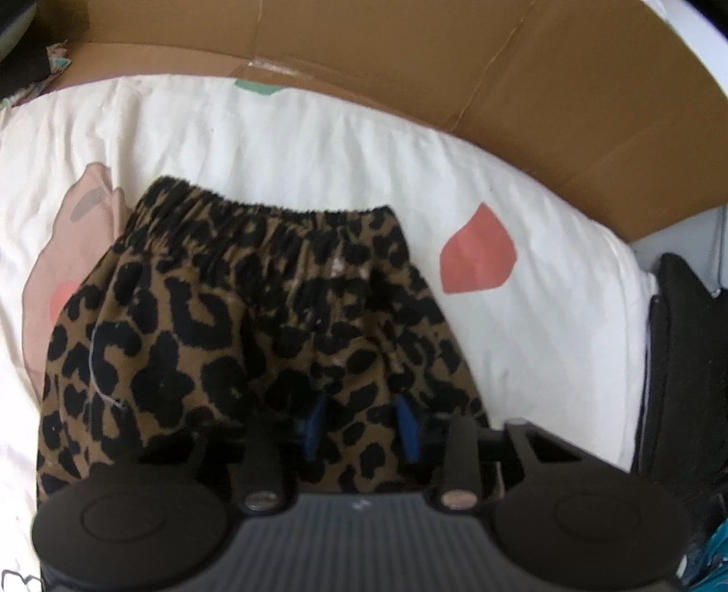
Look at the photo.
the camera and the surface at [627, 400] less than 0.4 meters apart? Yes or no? Yes.
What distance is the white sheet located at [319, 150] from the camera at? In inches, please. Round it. Approx. 8 inches.
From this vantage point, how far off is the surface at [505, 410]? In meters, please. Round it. Approx. 0.19 meters.
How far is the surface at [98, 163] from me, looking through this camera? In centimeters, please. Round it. Approx. 17 centimeters.
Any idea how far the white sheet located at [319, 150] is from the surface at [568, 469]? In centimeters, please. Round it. Approx. 22 centimeters.
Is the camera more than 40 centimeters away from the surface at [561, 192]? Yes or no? No.
